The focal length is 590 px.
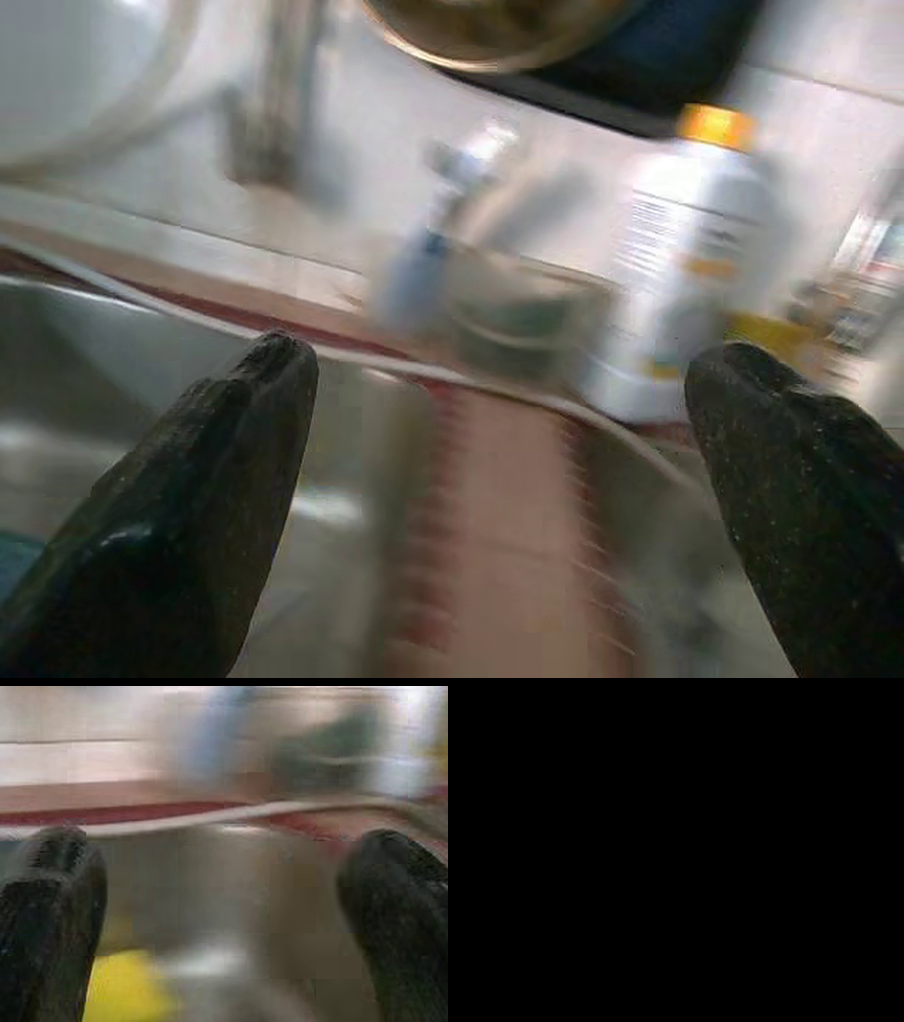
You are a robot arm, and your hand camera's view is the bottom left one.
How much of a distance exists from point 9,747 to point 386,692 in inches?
12.56

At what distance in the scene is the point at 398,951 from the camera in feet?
0.28

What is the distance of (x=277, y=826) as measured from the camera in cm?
45.7

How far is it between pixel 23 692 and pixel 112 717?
0.07 metres

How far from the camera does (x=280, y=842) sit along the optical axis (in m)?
0.46

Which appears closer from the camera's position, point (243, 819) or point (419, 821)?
point (243, 819)

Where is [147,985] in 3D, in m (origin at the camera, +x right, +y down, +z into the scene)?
(-0.060, 0.101, 0.454)

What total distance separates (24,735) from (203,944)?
0.735 feet

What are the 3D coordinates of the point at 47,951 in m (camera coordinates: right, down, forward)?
(-0.020, 0.011, 0.066)

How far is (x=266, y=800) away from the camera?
1.564 feet

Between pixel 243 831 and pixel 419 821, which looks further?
pixel 419 821

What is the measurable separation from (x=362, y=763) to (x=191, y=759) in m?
0.14

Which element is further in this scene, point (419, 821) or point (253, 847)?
point (419, 821)

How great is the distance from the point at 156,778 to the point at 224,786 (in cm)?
5.9

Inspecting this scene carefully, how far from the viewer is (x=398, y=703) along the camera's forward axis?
49.7 cm

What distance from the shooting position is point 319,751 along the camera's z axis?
1.474ft

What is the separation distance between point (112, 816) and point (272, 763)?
0.436 ft

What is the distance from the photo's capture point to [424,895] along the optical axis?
0.08 meters

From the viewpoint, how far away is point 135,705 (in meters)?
0.48

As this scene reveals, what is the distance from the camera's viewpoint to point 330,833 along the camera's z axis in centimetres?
44.3

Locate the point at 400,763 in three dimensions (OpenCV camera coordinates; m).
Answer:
(0.153, -0.080, 0.511)
